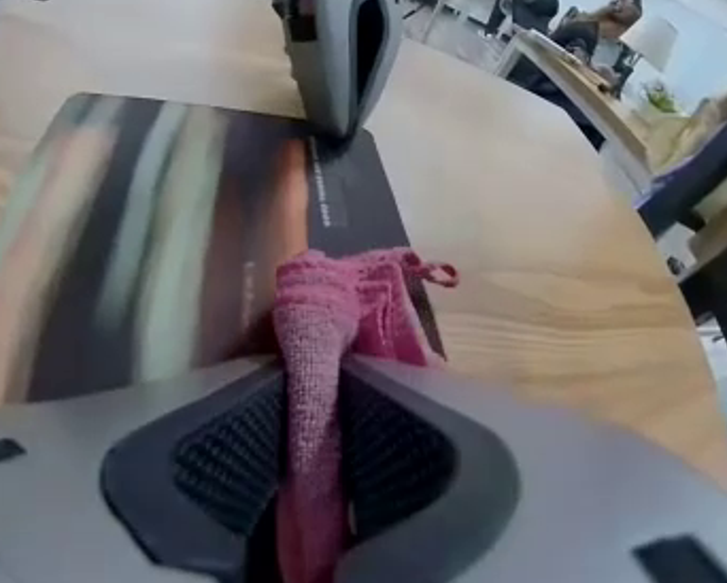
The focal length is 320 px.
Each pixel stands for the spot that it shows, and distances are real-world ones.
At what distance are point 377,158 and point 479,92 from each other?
0.246m

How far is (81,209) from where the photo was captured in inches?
4.06

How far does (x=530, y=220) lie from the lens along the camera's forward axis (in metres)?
0.236

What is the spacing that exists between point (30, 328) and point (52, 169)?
8.0 centimetres

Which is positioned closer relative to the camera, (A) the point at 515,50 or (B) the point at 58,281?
(B) the point at 58,281

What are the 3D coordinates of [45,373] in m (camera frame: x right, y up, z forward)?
(-0.101, -0.035, 0.079)

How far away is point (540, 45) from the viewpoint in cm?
88.9

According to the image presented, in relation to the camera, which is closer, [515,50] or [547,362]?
[547,362]

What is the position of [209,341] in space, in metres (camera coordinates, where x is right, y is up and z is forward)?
(-0.054, -0.020, 0.110)

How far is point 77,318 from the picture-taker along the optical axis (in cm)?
9.0

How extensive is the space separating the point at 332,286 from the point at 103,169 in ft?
0.401

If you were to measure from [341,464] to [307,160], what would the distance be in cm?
14.9

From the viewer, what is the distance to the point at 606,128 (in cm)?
71.8

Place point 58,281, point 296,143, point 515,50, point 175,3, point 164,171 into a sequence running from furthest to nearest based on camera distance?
point 515,50, point 175,3, point 296,143, point 164,171, point 58,281

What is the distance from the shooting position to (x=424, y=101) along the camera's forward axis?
0.874 ft

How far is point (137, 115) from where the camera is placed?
13.3 centimetres

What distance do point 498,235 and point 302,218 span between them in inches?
5.30

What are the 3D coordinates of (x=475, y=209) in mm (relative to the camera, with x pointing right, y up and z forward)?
(78, 53, 213)

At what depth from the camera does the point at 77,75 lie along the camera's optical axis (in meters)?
0.127

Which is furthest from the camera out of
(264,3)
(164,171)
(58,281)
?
(264,3)

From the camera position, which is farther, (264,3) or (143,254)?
(264,3)

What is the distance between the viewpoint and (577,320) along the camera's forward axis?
0.204 metres

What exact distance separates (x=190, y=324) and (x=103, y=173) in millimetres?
87
